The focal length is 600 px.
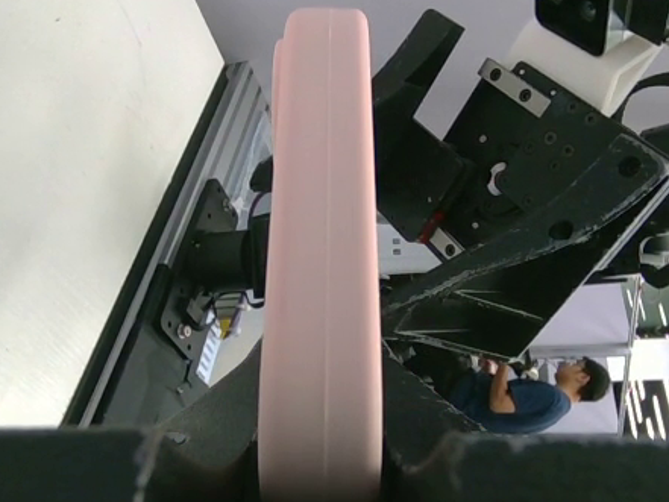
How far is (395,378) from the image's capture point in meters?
0.098

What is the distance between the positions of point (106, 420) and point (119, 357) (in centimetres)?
5.5

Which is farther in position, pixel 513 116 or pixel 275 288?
pixel 513 116

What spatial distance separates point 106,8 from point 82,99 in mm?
98

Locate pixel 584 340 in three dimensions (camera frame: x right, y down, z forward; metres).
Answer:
(1.676, 0.599, 3.981)

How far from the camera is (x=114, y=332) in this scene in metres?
0.498

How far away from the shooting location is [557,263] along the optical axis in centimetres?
24.0

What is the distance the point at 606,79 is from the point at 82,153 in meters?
0.390

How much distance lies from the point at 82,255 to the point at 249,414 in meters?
0.429

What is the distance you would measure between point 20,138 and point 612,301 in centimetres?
415.4

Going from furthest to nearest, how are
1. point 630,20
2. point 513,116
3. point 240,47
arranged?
point 240,47, point 513,116, point 630,20

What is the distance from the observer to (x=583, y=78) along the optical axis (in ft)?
0.856

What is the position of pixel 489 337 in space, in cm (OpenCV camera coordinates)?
(6.5, 3.7, 25.2)

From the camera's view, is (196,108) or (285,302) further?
(196,108)

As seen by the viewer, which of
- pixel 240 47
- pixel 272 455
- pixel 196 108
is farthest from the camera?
pixel 240 47

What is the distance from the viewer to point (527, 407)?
3.053 meters

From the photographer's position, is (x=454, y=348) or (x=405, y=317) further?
(x=454, y=348)

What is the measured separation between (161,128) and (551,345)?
12.643ft

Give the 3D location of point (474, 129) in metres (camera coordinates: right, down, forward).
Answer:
(0.069, -0.060, 0.297)

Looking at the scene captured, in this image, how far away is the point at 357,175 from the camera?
8.2cm

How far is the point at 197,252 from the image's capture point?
23.57 inches

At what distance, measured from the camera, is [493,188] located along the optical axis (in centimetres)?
29.1

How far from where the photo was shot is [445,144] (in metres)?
0.298
